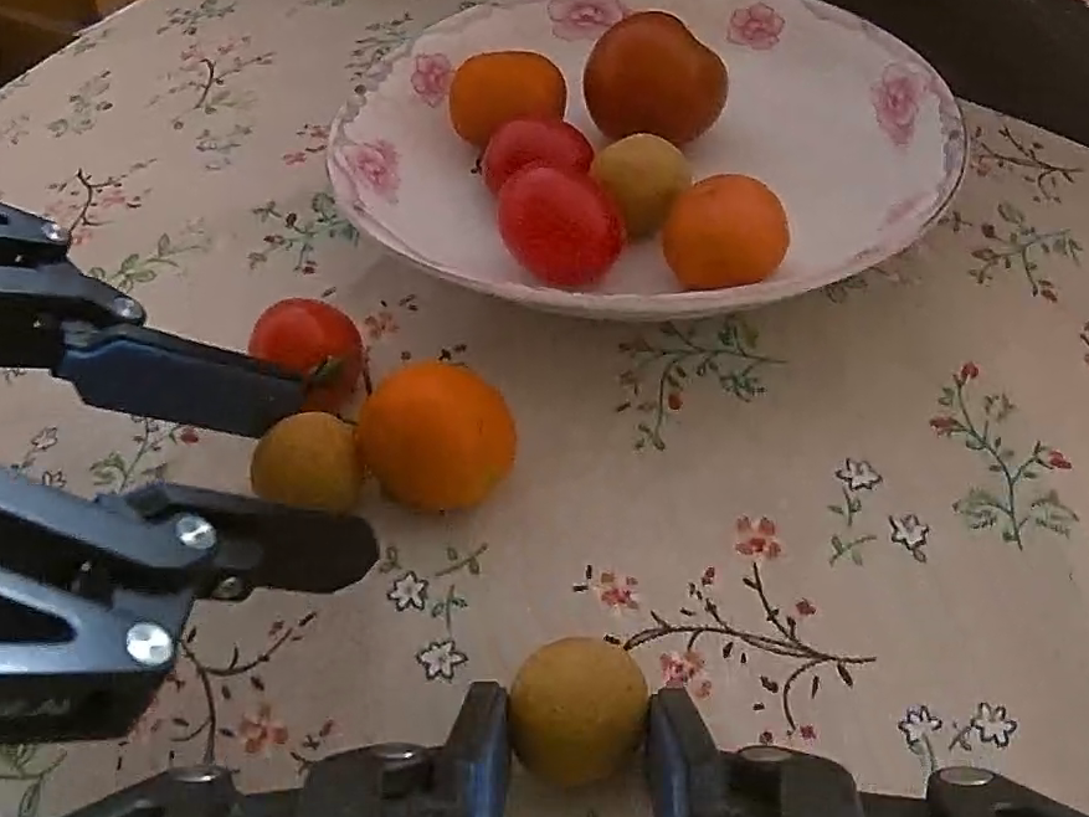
Which way should I slide the picture under the crop box to centre the white plate at pixel 836,116, left or right? left
Hit the cloth at pixel 1049,497 sideways toward the nearest side edge of the frame. Which way is that, left or right? right
